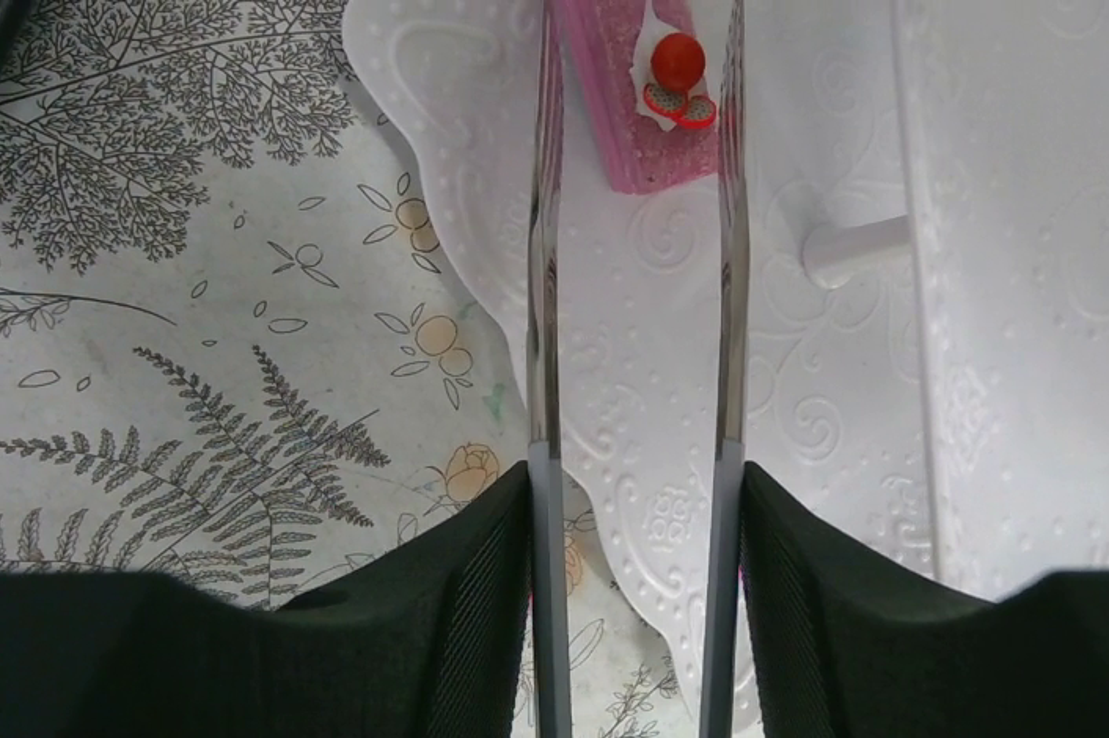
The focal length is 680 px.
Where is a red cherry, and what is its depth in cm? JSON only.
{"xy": [677, 55], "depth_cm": 17.5}
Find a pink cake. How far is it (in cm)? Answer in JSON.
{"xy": [654, 157], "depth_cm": 19.1}
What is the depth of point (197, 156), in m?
0.18
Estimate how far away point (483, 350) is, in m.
0.21
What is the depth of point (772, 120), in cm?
23.4
